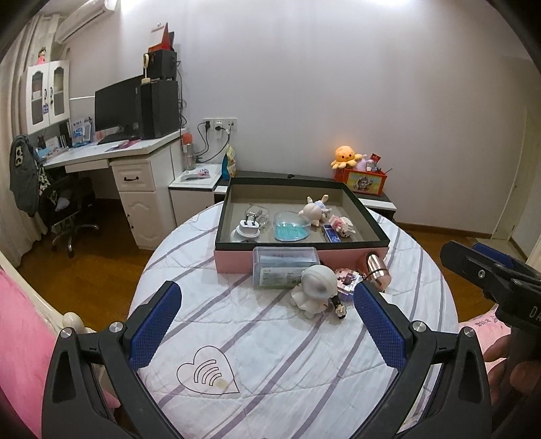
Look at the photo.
Prompt: From where the camera is, is the surface at (442,208) the more distant one compared to the surface at (294,395)? (Y/N)
Response: Y

Prompt: which is nearer, the surface at (235,211) or the surface at (204,112)
Response: surface at (235,211)

Prompt: Please tell me the depth of the surface at (231,119) as seen from the camera. [centimeters] Just the number.
Response: 130.6

Prompt: what is distance of the surface at (403,98) to the camera
[centimeters] Just the number.
Response: 108.7

Prompt: Camera distance of the surface at (332,94) (centimeters)? Just the number.
Response: 116.2

Prompt: Please compute the straight-line distance between the surface at (442,208) and the surface at (294,395). [centimeters] Just the number.
Response: 224.4

